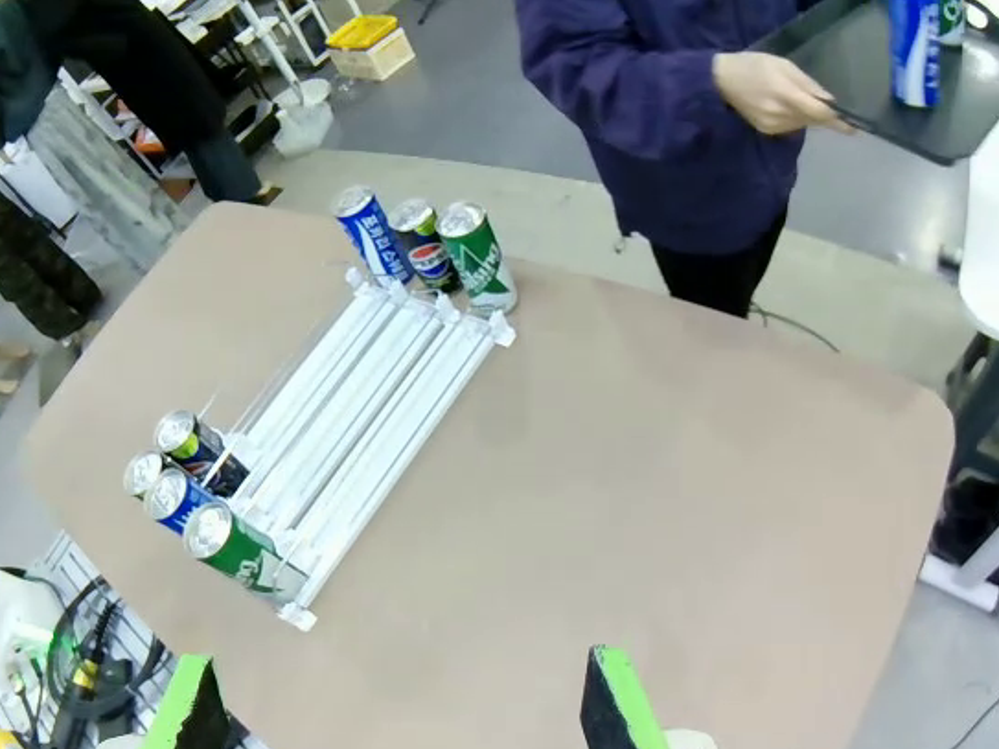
Estimate depth: the green can at (219, 538).
[a] 34.5 cm [b] 54.5 cm
[b] 54.5 cm
Find the true width of the green can at (219, 538).
[a] 4.7 cm [b] 2.5 cm [c] 9.2 cm [d] 1.3 cm
[a] 4.7 cm
